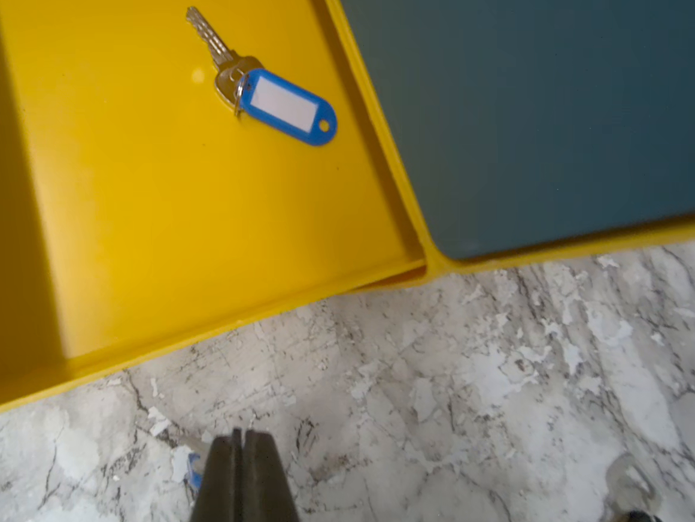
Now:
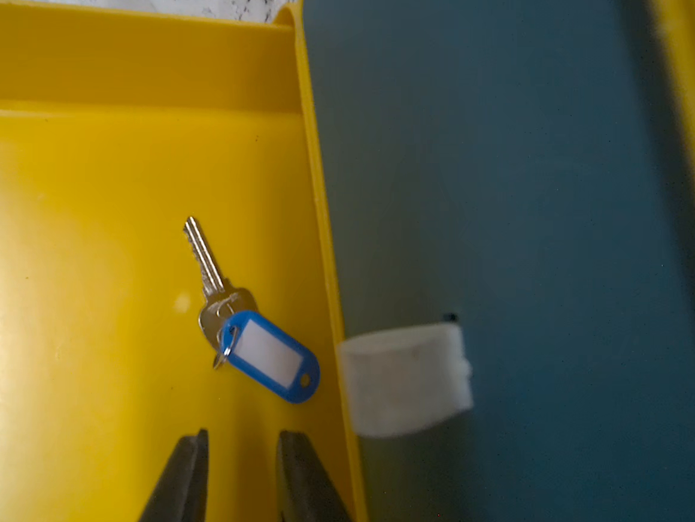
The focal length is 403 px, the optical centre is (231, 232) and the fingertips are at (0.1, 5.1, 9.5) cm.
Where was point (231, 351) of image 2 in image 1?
[249, 103]
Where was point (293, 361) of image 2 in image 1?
[309, 109]
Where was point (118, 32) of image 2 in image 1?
out of view
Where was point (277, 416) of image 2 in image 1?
[303, 159]
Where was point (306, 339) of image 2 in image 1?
[317, 89]
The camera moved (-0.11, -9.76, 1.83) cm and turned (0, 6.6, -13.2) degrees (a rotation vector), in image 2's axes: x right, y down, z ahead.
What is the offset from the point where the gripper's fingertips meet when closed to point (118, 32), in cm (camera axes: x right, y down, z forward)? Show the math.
Same point in image 1: out of view, so can't triangulate
Estimated depth ≈ 12.1 cm
Right of the camera ≈ -3.4 cm
Down from the camera ≈ -5.6 cm
Offset = (right, down, depth) - fingertips = (-3.4, -5.6, 12.1) - (0.1, 5.1, 9.5) = (-3.5, -10.7, 2.6) cm
Would the fingertips close on that exact spot? no
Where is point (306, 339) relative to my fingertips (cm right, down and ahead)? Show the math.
Same point in image 1: (317, 89)
Lens distortion: small, but non-square pixels can throw off triangulation
Estimated depth ≈ 17.8 cm
Right of the camera ≈ 3.3 cm
Down from the camera ≈ 4.4 cm
Offset = (right, down, depth) - fingertips = (3.3, 4.4, 17.8) - (0.1, 5.1, 9.5) = (3.2, -0.7, 8.3) cm
Would the fingertips close on that exact spot? no
